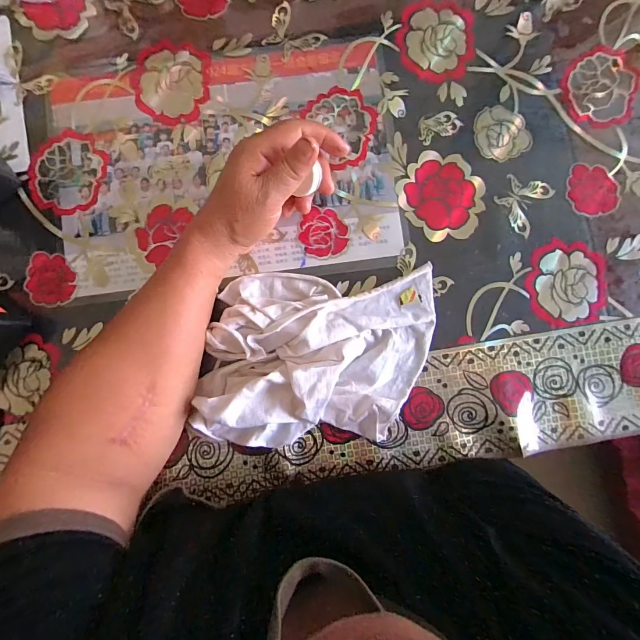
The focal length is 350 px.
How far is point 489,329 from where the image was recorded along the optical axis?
30.4 centimetres

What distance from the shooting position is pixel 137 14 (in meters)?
0.32

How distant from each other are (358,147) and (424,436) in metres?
0.26

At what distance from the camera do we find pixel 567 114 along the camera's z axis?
0.32 m

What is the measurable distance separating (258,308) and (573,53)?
0.37 m

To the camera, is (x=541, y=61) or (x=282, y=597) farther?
(x=541, y=61)

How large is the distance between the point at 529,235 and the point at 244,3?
341 mm

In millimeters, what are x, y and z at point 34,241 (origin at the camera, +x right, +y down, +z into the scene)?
(-256, -71, 310)

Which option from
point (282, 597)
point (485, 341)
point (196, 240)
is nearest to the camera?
point (282, 597)

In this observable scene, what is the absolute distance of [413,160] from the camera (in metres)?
0.32

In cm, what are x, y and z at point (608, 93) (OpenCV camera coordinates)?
(26.5, -20.8, 31.7)

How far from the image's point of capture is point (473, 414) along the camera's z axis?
29.8 centimetres

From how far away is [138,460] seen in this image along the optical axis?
0.812 feet

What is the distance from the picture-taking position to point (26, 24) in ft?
1.04

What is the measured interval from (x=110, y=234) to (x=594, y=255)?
435 mm

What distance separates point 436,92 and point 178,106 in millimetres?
237

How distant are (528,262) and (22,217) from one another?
0.46m

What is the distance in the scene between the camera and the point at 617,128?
0.31 meters

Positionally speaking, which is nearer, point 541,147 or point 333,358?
point 333,358

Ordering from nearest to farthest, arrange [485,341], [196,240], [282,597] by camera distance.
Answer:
[282,597] < [196,240] < [485,341]

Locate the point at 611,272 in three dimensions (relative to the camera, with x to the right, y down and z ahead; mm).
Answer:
(258, -42, 306)

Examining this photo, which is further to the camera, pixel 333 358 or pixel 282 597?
pixel 333 358

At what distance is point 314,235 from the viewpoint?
30.9 cm
